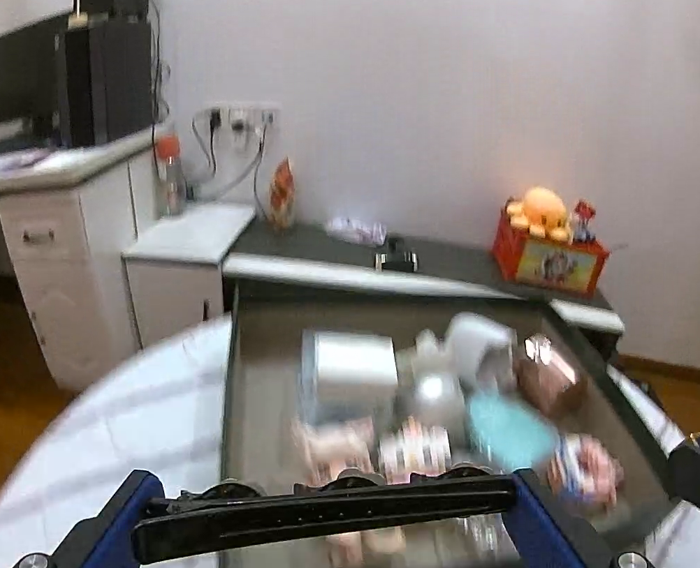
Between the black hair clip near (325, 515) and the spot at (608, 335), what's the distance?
130.1 cm
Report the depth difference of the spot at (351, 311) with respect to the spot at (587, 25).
-68.5 cm
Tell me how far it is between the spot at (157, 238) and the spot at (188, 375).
98.1 cm
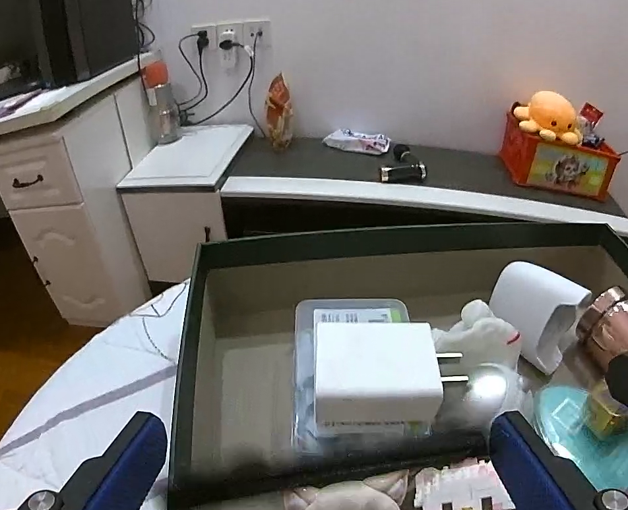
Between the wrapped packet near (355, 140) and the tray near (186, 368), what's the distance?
110.5 cm
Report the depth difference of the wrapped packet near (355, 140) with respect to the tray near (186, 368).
101.8 cm
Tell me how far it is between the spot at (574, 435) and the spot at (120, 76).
120.0 cm
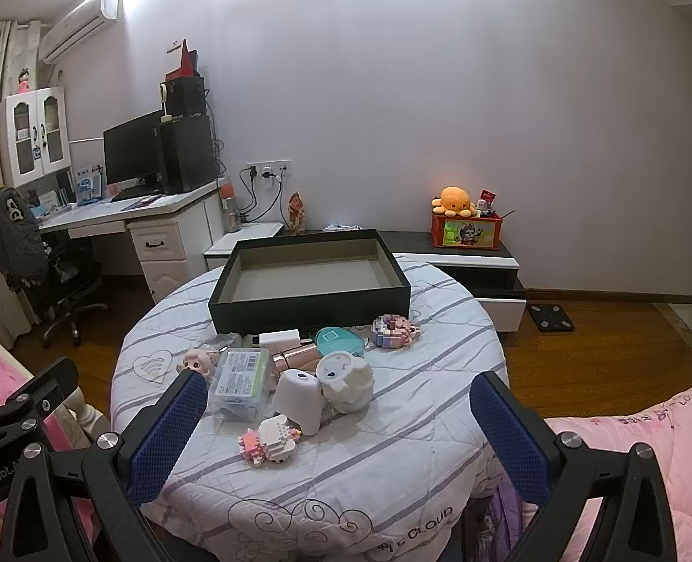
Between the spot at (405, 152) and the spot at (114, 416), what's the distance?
154.5 cm
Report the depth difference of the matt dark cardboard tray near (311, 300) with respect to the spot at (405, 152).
-105.2 cm
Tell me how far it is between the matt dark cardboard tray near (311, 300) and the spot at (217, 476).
24.8 cm
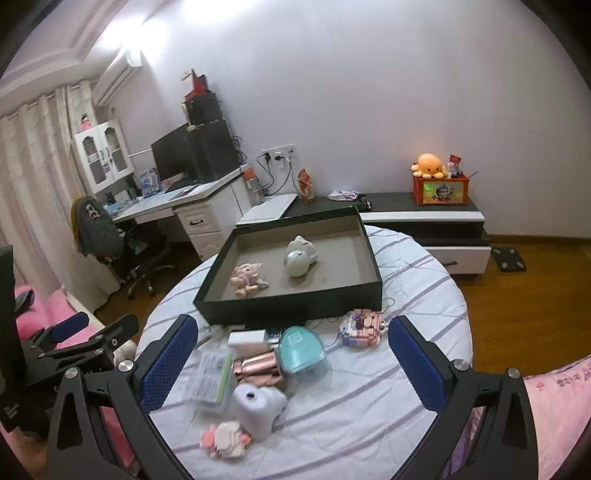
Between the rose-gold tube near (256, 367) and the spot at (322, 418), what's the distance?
9.3 cm
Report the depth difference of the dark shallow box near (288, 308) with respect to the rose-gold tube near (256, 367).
7.5 cm
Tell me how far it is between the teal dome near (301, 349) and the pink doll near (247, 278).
16.5 cm
